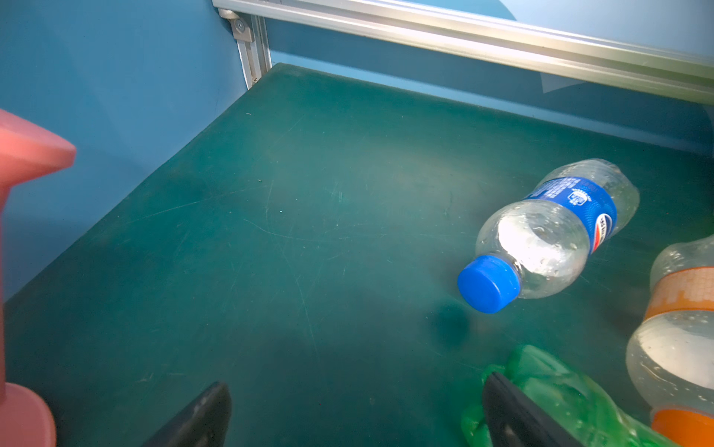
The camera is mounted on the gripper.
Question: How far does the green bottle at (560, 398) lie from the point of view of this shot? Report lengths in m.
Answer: 0.107 m

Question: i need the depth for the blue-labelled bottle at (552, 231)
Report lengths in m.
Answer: 0.153 m

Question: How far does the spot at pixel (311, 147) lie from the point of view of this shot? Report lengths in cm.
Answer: 26.3 cm

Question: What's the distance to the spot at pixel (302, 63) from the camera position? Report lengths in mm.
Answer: 366 mm

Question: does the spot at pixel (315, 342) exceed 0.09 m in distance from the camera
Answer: Yes

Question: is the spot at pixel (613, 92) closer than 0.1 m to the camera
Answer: No

